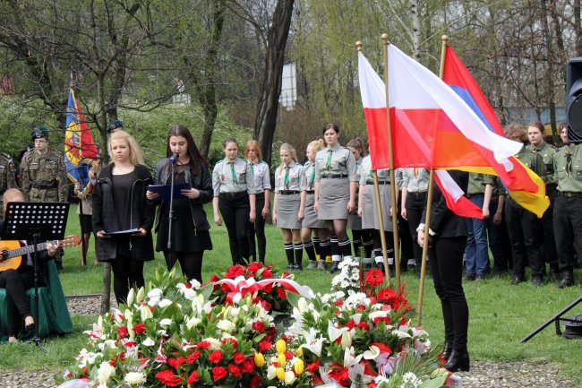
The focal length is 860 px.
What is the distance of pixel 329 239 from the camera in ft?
46.1

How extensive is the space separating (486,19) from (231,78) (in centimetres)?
1447

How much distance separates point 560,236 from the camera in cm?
1142

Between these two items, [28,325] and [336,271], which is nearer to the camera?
[28,325]

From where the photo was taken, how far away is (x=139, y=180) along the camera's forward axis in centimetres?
820

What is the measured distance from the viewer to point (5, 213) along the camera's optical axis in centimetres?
845

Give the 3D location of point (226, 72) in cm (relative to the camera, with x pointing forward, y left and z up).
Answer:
(1761, 131, 248)

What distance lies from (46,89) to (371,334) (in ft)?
25.7

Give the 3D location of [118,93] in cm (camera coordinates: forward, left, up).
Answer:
(977, 195, 113)

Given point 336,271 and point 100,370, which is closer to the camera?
point 100,370

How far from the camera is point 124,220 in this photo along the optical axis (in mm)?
8180

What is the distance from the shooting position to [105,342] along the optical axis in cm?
405

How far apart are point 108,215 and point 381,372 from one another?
16.1 feet

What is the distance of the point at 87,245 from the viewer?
611 inches

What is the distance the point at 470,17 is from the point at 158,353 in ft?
82.9

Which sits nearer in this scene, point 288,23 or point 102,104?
point 102,104

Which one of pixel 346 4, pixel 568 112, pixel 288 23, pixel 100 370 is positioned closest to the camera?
pixel 100 370

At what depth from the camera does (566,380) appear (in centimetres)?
696

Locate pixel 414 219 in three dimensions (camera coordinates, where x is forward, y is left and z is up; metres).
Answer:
(11.77, -1.68, -0.35)

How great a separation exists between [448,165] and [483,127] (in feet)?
1.53

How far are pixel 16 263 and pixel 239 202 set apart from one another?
445cm

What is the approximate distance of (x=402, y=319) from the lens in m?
4.16

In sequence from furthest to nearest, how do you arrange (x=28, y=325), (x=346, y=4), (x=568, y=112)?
(x=346, y=4) > (x=28, y=325) > (x=568, y=112)
